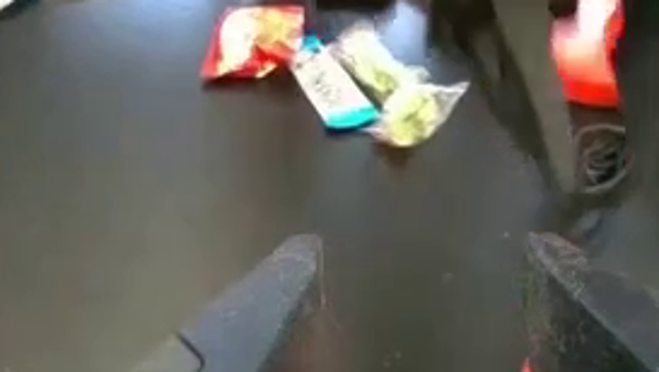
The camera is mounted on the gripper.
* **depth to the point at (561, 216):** 0.44 m.
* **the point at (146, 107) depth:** 0.48 m.
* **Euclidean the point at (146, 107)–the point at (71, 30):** 0.10 m.
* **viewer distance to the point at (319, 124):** 0.48 m.
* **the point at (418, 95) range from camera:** 0.49 m.
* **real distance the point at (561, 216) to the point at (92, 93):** 0.29 m.
